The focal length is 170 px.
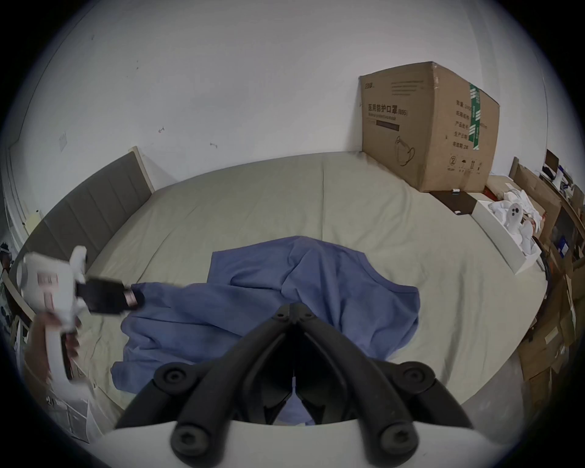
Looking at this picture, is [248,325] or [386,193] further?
[386,193]

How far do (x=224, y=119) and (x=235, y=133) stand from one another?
117 millimetres

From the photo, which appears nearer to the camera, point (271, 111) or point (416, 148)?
point (416, 148)

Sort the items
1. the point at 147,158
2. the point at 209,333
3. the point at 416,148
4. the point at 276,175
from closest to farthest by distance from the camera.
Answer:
the point at 209,333 < the point at 416,148 < the point at 276,175 < the point at 147,158

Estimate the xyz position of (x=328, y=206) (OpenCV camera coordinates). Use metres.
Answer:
(0.105, -0.082, 0.495)

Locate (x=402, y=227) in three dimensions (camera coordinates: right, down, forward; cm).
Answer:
(28.5, -1.7, 39.2)

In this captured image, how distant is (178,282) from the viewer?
1.104 ft

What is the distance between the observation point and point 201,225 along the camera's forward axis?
507 millimetres

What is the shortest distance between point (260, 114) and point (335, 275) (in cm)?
96.2

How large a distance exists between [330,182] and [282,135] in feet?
1.764

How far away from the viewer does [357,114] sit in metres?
0.848

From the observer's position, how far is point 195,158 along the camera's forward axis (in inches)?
37.12

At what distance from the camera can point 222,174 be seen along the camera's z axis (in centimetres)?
89.2

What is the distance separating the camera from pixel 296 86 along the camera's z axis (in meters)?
0.735

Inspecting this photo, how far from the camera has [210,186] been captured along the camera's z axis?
2.523 ft

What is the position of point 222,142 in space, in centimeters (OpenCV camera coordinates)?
(-42.5, -56.0, 91.0)

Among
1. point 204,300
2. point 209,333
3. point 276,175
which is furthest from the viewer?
point 276,175

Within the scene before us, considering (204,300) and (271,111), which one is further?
(271,111)

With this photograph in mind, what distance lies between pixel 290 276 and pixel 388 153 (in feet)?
2.532

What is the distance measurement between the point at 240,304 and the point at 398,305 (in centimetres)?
26.5

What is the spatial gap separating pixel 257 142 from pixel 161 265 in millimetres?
856

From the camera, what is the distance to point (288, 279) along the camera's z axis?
310mm

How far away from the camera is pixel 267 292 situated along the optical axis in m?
0.293
